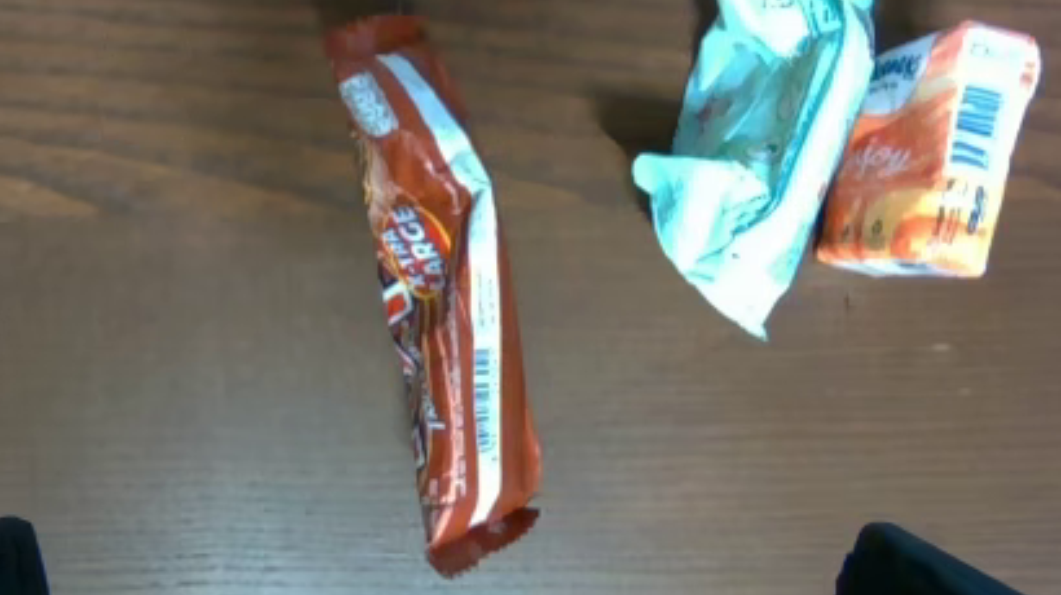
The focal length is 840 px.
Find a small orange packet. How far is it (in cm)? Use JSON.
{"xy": [909, 221], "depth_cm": 24.8}
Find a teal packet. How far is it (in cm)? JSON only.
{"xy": [782, 65], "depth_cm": 25.6}
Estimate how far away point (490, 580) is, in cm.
28.1
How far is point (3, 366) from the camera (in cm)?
26.9
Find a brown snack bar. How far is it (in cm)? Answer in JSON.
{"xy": [433, 213], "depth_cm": 25.6}
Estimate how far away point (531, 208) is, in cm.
28.6
